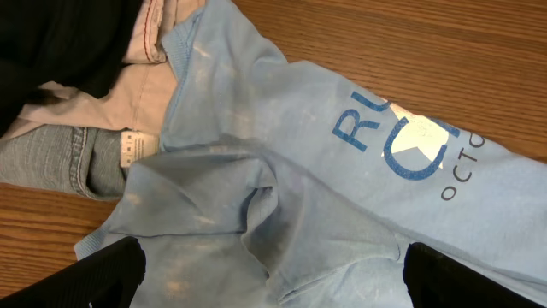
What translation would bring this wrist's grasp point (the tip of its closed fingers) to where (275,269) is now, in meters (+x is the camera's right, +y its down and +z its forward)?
(0.002, 0.054, 0.118)

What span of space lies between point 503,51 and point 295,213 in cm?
23.8

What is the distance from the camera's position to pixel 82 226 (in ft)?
0.73

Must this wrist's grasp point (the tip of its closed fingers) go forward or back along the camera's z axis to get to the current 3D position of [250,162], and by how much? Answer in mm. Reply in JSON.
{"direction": "forward", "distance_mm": 114}

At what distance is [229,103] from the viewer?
213mm

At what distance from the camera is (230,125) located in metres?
0.21

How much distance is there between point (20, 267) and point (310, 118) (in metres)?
0.26

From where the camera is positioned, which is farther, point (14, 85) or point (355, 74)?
point (355, 74)

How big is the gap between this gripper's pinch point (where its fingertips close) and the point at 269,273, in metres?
0.13

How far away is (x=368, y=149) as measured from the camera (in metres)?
0.23

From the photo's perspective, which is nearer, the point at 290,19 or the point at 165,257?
the point at 165,257

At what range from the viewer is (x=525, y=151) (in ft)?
0.81

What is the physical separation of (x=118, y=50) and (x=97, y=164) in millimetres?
82

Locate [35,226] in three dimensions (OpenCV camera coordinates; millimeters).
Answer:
(-193, 58, 222)

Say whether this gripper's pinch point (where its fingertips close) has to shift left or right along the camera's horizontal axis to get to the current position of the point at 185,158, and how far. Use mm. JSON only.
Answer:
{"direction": "left", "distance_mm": 64}

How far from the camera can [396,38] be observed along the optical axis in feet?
0.80

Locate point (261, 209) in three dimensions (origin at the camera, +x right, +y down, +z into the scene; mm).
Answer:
(-10, 41, 210)

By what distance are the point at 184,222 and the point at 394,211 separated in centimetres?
17.0

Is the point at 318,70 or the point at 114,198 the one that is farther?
the point at 318,70

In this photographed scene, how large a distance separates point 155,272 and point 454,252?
0.25 metres

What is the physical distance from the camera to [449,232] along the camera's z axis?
0.23m

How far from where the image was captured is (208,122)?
0.689 feet

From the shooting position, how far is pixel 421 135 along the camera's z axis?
23.6 cm

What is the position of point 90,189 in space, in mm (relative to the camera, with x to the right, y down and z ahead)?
(-132, 25, 197)

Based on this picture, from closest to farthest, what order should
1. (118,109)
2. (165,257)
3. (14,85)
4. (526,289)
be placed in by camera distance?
(14,85) → (118,109) → (165,257) → (526,289)

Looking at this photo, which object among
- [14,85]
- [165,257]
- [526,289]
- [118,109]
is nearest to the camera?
[14,85]

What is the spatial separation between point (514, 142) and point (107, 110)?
0.33m
